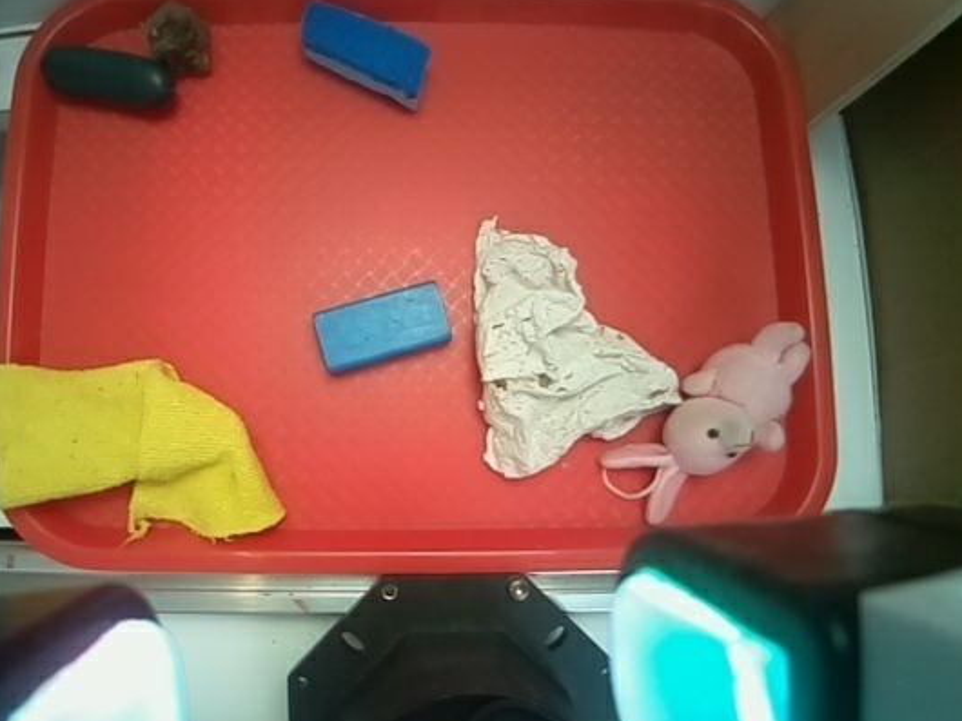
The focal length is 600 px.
How much is the width of the rock? In inches, please. Leave out the unit. Answer: 1.2
